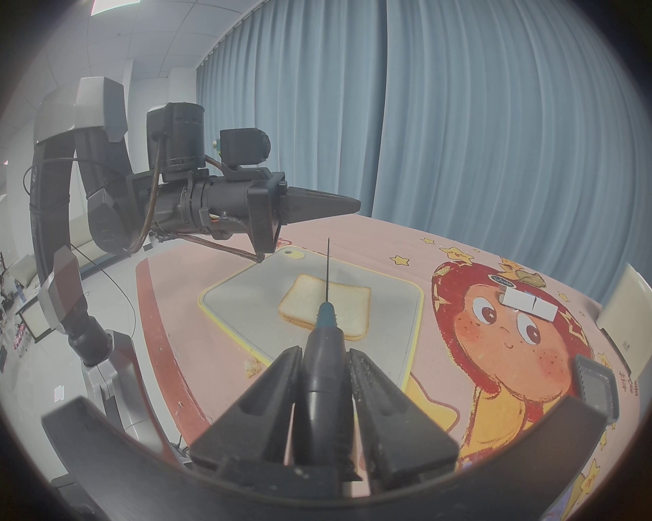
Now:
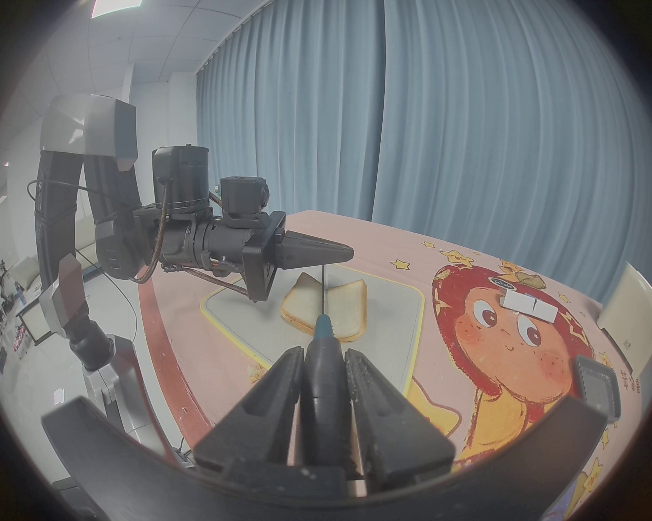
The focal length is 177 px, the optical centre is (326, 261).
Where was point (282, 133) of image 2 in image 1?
[282, 128]
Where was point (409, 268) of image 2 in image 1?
[408, 264]
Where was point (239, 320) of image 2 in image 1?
[236, 314]
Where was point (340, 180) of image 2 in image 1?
[340, 175]
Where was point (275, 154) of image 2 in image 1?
[275, 149]
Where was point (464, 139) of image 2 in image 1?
[466, 137]
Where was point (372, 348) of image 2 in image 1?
[370, 344]
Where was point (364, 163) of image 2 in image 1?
[364, 159]
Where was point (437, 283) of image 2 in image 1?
[436, 279]
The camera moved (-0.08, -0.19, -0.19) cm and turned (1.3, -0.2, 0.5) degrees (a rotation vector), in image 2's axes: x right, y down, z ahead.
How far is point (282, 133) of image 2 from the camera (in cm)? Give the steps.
In image 1: (282, 128)
Lens distortion: too large to triangulate
Depth by eye ≈ 121.9 cm
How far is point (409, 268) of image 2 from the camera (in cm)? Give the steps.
In image 1: (408, 264)
Lens distortion: small
Corrected for the turn = (408, 264) rotated by (-1.3, 0.2, -0.5) degrees = (409, 267)
Shift in y = 267 - 268 = -1 px, too small to triangulate
Depth by eye ≈ 30.4 cm
